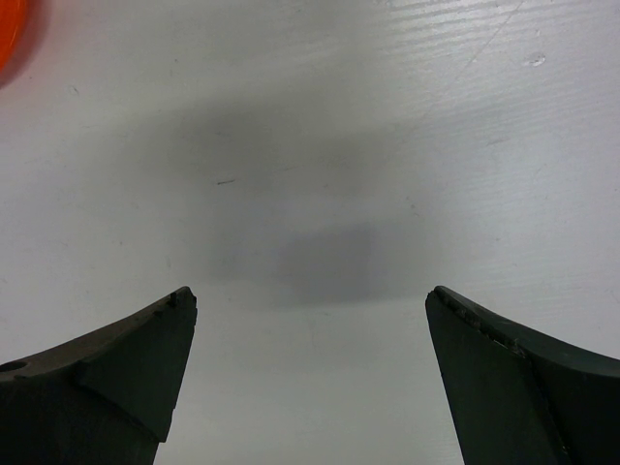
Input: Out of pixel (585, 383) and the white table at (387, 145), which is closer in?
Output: Pixel (585, 383)
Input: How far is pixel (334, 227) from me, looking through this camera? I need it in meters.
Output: Approximately 0.20 meters
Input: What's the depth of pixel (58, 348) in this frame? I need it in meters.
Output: Approximately 0.09 meters
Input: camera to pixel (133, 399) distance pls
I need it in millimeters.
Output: Approximately 97 millimeters
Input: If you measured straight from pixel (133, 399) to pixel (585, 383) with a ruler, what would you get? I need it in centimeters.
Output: Approximately 10 centimeters
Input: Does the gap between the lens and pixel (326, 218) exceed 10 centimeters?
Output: Yep
